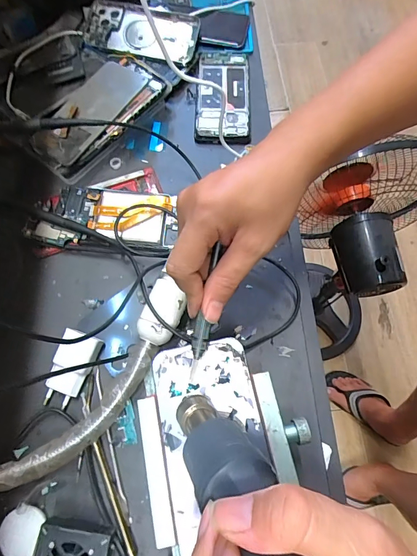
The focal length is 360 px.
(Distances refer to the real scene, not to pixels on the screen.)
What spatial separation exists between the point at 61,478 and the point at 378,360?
40.76 inches

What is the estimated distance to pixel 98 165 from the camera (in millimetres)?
449

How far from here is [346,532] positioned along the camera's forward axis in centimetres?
13.3

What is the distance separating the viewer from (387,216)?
69.4cm

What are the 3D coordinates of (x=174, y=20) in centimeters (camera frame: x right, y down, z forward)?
(-4.8, -37.0, 51.7)

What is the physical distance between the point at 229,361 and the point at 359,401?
2.887 feet

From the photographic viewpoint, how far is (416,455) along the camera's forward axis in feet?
3.414

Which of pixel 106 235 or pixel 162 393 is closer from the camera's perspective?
pixel 162 393

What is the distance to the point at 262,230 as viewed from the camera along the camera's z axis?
0.837 feet

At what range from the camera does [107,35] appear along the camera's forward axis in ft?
1.708

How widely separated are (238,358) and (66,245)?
0.757ft

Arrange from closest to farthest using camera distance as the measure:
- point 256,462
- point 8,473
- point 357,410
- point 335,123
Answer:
1. point 256,462
2. point 335,123
3. point 8,473
4. point 357,410

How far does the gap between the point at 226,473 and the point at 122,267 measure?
273 millimetres

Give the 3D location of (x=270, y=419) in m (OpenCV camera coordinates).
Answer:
(0.048, 0.109, 0.276)

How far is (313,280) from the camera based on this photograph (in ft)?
3.887

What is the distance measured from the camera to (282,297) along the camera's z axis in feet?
1.284

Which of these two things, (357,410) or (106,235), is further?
(357,410)

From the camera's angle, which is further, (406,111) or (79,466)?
(79,466)

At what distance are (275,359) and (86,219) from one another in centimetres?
25.7

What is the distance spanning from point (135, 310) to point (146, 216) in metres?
0.109

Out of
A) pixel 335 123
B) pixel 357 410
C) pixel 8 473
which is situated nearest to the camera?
pixel 335 123

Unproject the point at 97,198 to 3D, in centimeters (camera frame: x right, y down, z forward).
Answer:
(-12.8, -9.2, 41.4)

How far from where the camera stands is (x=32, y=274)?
391 mm
